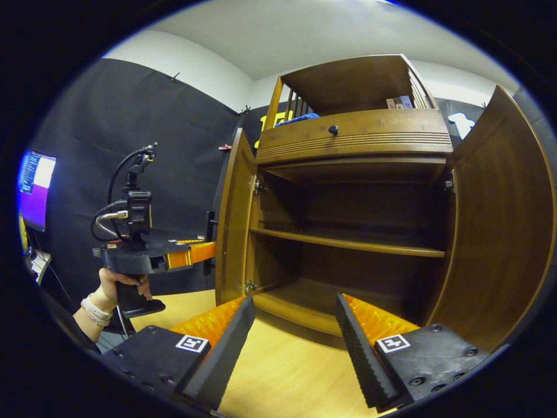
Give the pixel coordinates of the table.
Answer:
(282, 371)

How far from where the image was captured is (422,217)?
502mm

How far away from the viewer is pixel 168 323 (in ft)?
1.337

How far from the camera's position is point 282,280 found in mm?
701

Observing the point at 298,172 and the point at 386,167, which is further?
the point at 298,172

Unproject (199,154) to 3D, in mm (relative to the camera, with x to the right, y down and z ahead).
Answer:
(-500, -390, 1052)

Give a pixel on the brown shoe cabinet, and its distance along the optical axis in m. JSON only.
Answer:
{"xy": [351, 139], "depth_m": 0.395}

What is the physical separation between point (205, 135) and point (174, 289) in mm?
1096

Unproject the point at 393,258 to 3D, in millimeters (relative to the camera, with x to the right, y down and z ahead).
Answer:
(432, 210, 582)

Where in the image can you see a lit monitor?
(35,186)

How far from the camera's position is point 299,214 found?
75.9 cm

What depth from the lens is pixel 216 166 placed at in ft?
3.814

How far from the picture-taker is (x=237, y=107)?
1.625m

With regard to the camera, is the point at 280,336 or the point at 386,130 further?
the point at 280,336

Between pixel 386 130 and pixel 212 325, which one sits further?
pixel 386 130

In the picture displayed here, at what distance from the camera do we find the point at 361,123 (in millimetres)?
382

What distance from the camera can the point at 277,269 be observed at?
674mm

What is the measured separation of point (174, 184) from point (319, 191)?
788mm

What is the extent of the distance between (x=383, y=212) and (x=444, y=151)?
37.8 centimetres

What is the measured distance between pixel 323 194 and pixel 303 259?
0.341 m
